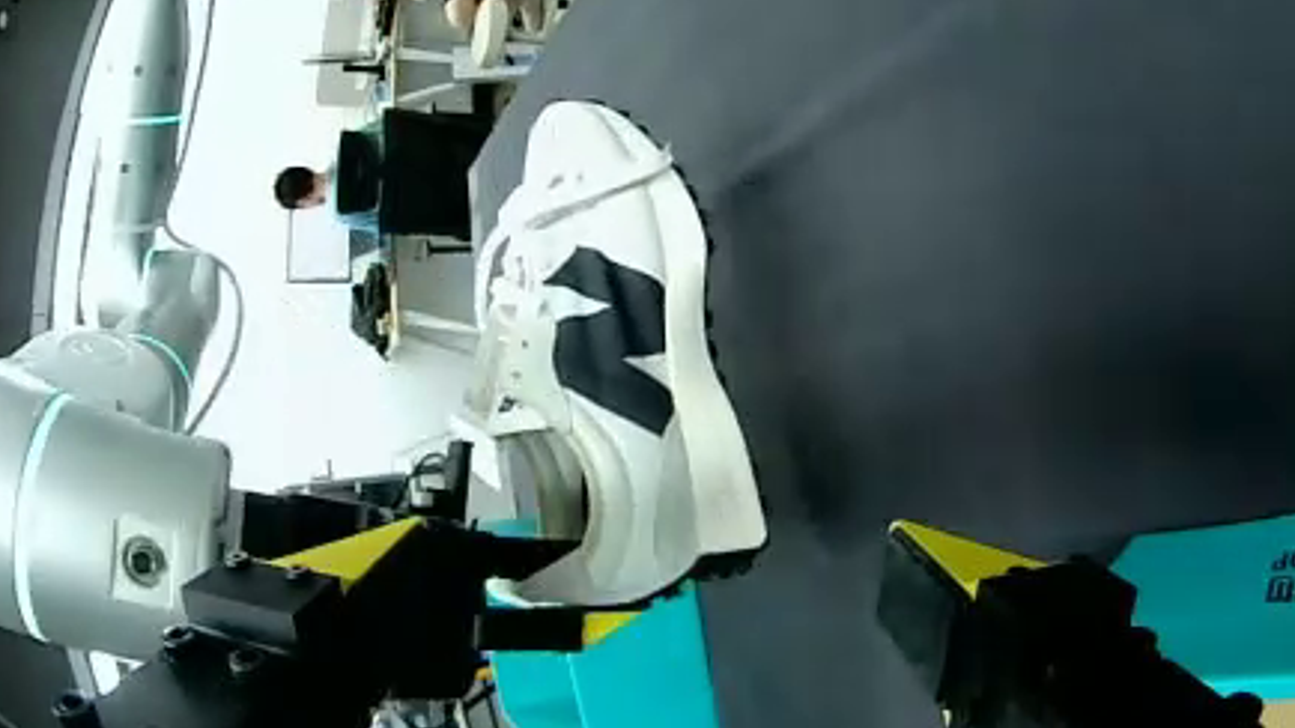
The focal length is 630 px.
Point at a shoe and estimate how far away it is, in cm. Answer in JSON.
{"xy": [601, 401], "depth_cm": 28.9}
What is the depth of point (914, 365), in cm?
35.1
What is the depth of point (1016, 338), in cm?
29.3
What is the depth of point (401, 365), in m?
3.108
